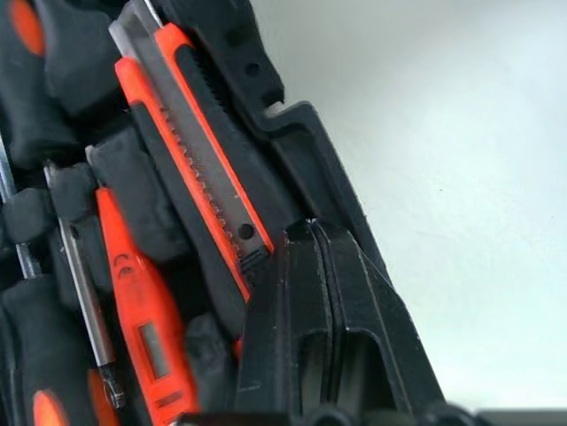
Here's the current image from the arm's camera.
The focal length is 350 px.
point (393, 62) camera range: 5.1 in.
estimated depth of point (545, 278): 4.3 in.
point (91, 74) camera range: 5.0 in.
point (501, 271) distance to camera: 4.5 in.
